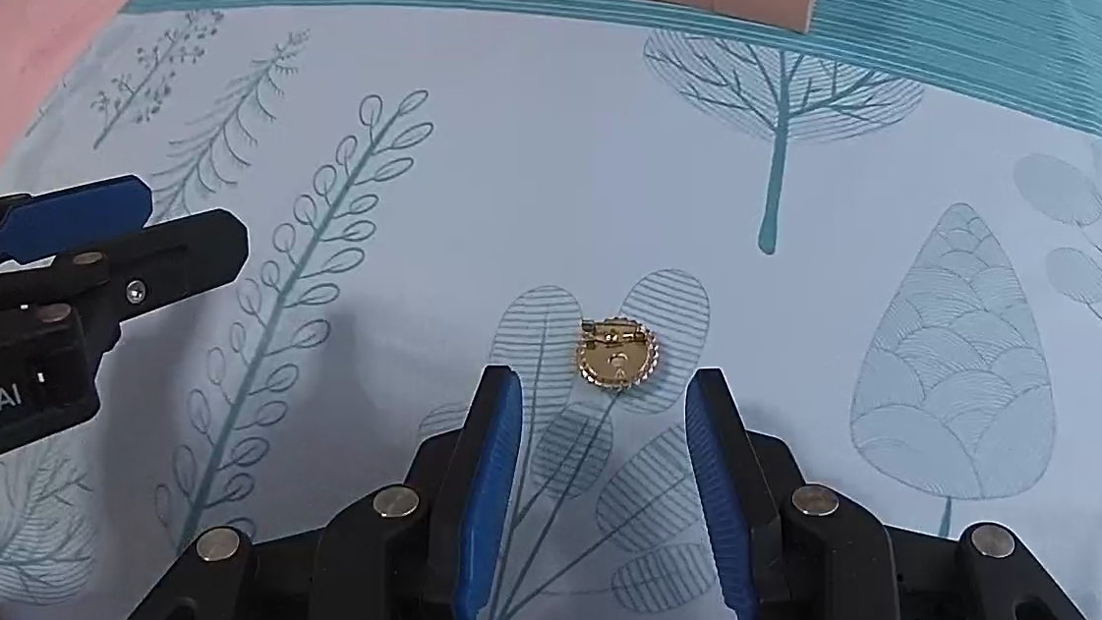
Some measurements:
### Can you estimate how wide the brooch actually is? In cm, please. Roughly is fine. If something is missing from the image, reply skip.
I'd put it at 2 centimetres.

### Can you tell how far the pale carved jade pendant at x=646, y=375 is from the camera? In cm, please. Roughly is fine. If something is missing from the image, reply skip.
skip

